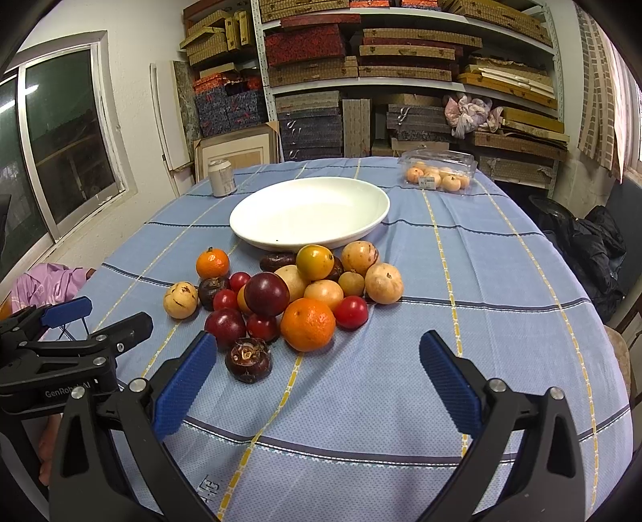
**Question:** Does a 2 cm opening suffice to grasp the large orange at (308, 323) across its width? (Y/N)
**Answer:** N

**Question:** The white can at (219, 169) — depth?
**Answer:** 54.7 cm

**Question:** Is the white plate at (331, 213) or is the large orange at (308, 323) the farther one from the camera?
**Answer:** The white plate

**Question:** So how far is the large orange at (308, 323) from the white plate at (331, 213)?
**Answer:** 26.4 cm

